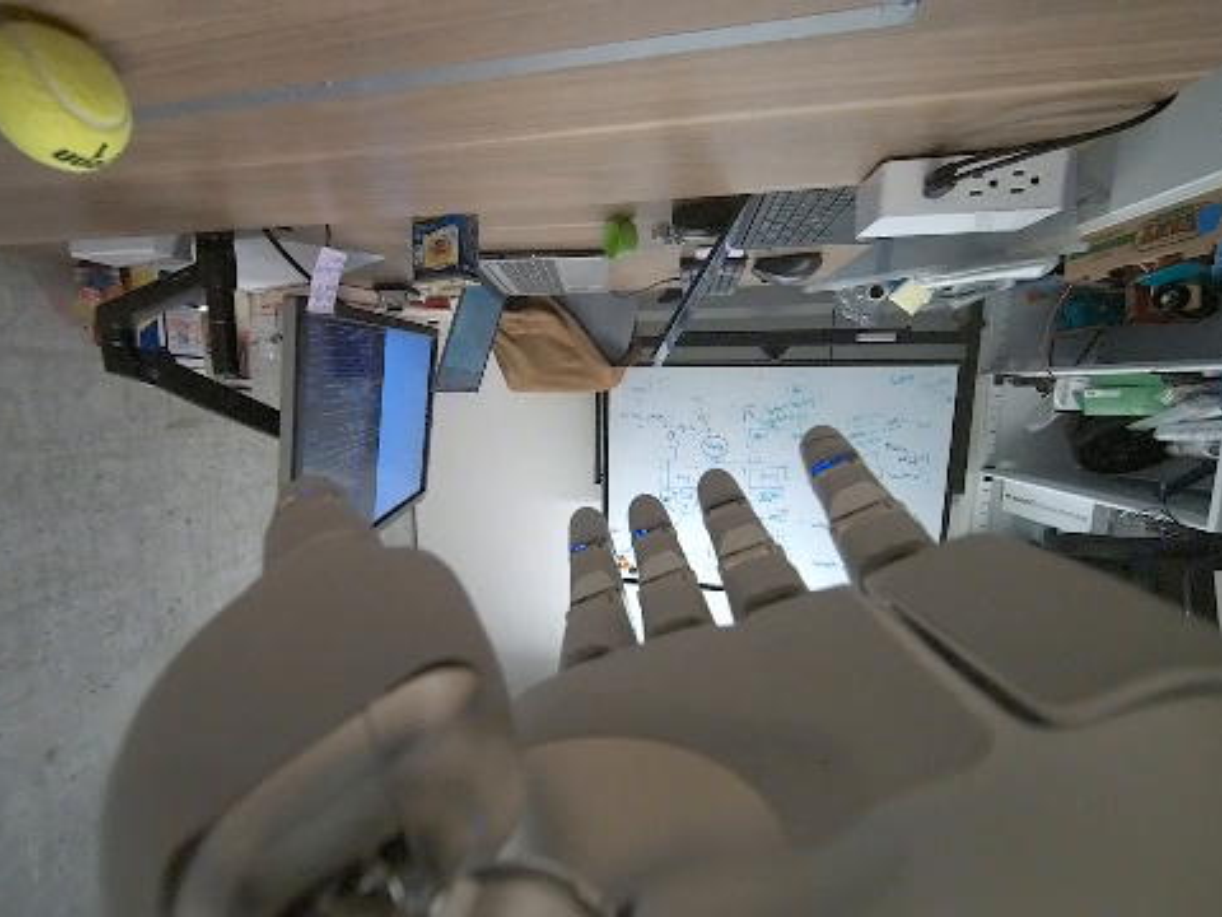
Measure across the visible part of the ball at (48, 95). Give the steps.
Physical size: about 6.6 cm
Endpoints: (6, 138), (96, 48)
Apparent size = sqrt((96 - 6)^2 + (138 - 48)^2) = 127 px
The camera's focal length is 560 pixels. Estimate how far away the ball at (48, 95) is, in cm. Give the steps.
Distance from the camera = focal length * physical size / apparent size = 560 * 6.6 / 127 = 29.1 cm
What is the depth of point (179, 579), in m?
1.375
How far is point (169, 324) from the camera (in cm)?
104.6
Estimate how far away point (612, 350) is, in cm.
194.5
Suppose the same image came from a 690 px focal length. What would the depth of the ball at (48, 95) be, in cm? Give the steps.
Distance from the camera = focal length * physical size / apparent size = 690 * 6.6 / 127 = 35.9 cm
